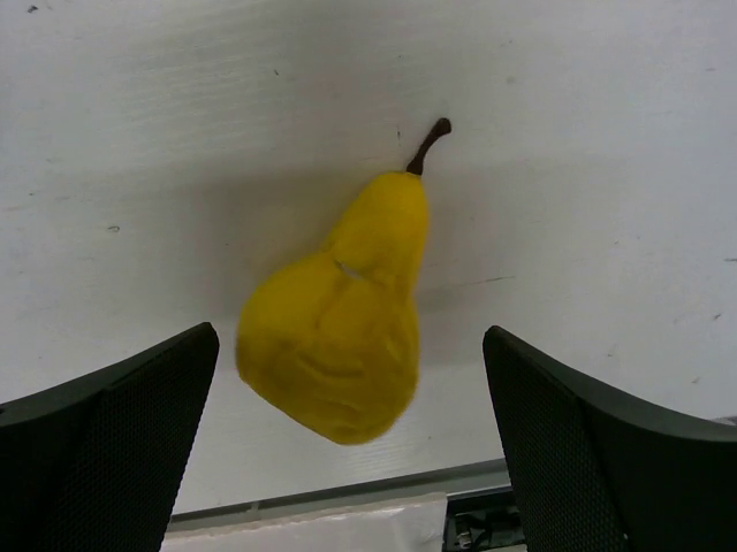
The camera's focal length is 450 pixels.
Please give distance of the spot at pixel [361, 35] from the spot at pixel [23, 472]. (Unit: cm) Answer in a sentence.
I get 12.3 cm.
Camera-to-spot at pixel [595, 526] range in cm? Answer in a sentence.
The camera is 7.7 cm from the spot at pixel [595, 526].
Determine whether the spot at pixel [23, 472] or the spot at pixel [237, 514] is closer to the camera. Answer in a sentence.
The spot at pixel [23, 472] is closer to the camera.
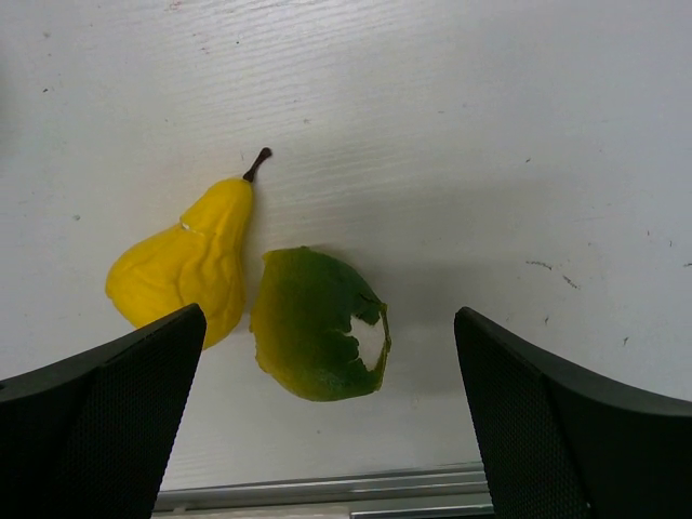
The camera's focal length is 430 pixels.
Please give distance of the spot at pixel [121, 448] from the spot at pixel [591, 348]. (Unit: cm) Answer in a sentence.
I get 25.4 cm.
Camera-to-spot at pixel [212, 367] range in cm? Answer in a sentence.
The camera is 26.7 cm from the spot at pixel [212, 367].
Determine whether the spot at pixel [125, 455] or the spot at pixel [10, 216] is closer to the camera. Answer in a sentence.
The spot at pixel [125, 455] is closer to the camera.
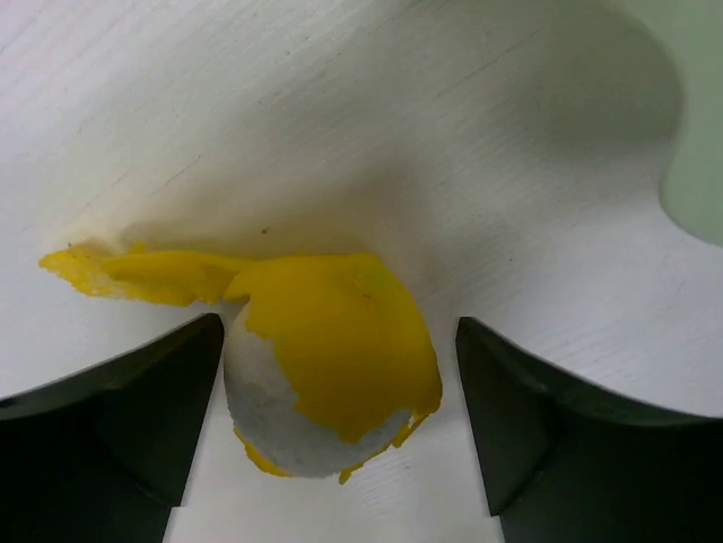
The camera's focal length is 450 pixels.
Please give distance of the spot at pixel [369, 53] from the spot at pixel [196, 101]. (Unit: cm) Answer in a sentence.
I get 4.8 cm.
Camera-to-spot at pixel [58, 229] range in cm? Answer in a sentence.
The camera is 13.6 cm from the spot at pixel [58, 229].
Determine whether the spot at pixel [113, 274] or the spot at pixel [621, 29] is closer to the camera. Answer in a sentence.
The spot at pixel [621, 29] is closer to the camera.
